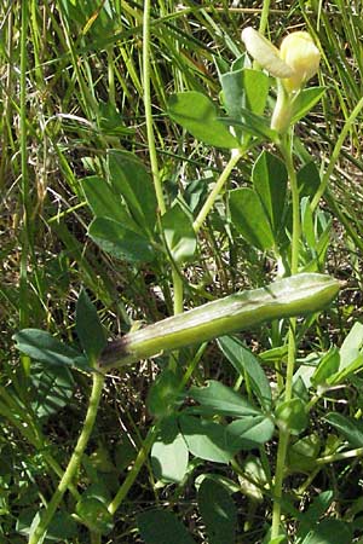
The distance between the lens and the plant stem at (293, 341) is 35 cm.
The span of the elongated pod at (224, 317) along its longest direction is 5 cm.
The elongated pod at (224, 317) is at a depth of 33 cm.
